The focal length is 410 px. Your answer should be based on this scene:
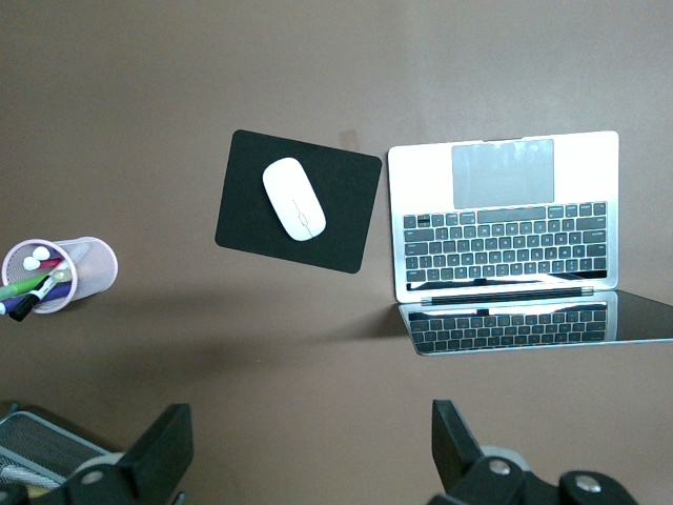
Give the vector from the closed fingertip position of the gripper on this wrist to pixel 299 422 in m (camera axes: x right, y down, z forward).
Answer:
(-0.049, 0.179, 0.429)

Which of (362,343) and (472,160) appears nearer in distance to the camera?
(472,160)

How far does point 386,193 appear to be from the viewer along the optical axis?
0.552m

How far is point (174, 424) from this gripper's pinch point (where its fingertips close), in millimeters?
54

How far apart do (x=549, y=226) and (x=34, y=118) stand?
28.25 inches

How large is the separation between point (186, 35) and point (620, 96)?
57.8 centimetres

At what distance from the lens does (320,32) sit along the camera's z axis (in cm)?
53.2

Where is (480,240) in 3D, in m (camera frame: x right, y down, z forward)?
(0.189, -0.022, 0.549)

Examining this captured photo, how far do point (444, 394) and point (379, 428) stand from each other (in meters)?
0.107

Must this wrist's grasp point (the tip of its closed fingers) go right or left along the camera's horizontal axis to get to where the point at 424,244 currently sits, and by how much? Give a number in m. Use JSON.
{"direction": "right", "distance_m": 0.124}

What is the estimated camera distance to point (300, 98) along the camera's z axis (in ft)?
1.778

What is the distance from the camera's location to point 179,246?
1.868ft

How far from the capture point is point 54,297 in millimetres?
486

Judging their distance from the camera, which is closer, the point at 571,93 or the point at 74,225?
the point at 571,93

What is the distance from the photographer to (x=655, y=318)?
415 millimetres

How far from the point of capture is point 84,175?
562mm

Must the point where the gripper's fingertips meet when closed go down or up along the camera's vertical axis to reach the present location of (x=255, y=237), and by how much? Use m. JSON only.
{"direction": "up", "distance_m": 0.090}

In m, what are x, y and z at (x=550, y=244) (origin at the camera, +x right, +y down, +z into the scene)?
(0.284, -0.017, 0.547)

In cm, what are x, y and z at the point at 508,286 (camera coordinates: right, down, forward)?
(23.1, 4.1, 55.6)

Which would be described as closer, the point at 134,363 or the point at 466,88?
the point at 466,88

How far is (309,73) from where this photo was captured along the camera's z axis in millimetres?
538

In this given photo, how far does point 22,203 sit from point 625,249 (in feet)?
2.752

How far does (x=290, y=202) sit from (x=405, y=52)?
0.248m

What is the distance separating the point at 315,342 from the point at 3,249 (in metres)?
0.465

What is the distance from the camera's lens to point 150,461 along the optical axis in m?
0.117
